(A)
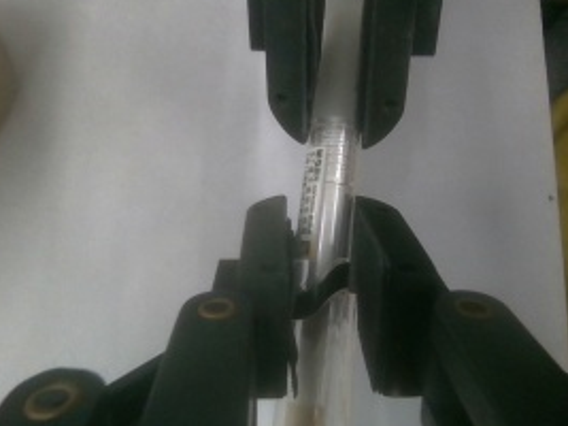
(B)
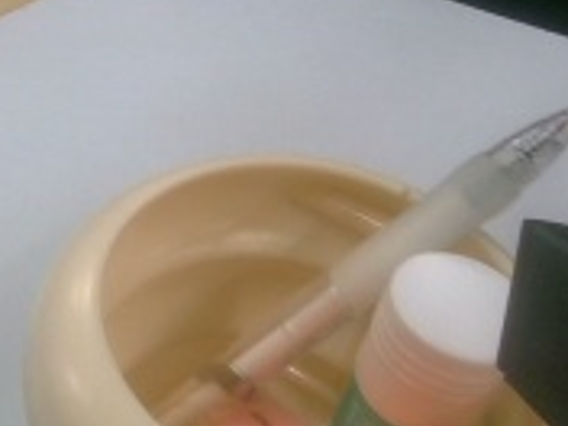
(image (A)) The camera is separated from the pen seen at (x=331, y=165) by 9.1 cm.
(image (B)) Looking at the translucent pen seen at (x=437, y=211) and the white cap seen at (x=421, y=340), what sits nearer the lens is the white cap.
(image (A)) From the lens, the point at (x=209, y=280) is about 14.3 cm away.
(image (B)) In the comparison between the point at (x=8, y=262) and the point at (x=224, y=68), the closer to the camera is the point at (x=8, y=262).
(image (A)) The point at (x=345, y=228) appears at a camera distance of 9.4 cm.
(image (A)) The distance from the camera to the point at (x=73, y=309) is 14.0 cm.
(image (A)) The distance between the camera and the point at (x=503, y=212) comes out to 14.9 cm.
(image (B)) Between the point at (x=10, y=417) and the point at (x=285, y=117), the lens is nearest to the point at (x=10, y=417).
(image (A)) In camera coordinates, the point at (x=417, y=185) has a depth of 15.1 cm.
